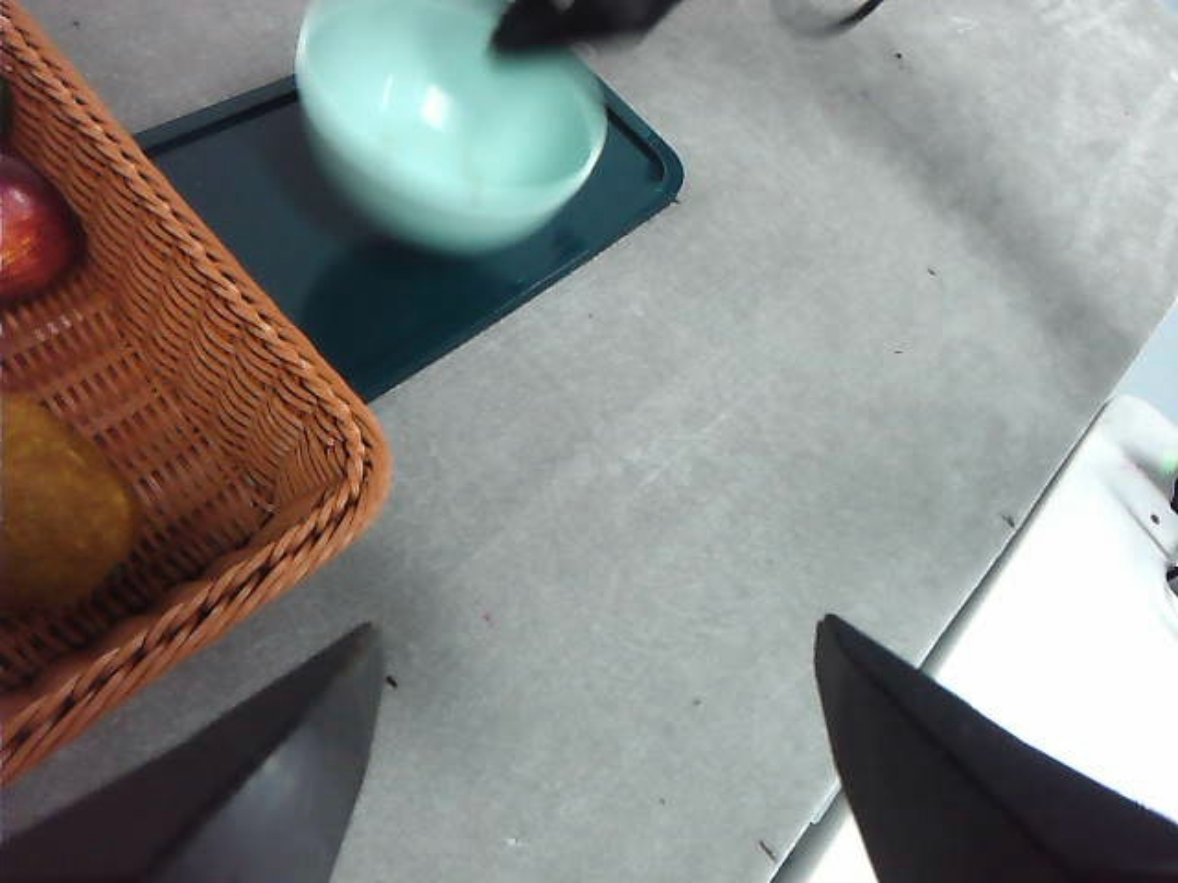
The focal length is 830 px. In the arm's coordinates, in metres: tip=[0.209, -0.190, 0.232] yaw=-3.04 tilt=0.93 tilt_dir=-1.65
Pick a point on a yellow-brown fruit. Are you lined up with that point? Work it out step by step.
Yellow-brown fruit: pixel (54, 510)
Going straight down, the gripper lands at: (462, 830)
Offset right in the image ≈ -0.136 m
Offset up in the image ≈ 0.077 m
Image right, in the arm's axes = (cos(yaw), sin(yaw)) = (cos(-3.04), sin(-3.04)) = (-0.995, -0.101)
Image up, in the arm's axes = (-sin(yaw), cos(yaw)) = (0.101, -0.995)
Move = offset right · image right + offset up · image up = -0.136 · (-0.995, -0.101) + 0.077 · (0.101, -0.995) = (0.143, -0.063) m
Goal = tip + move = (0.209, -0.190) + (0.143, -0.063) = (0.352, -0.253) m
Length of the move = √(0.143² + (-0.063)²) = 0.156 m
Lined up (within 0.02 m)? 0.156 ≥ 0.02, so no
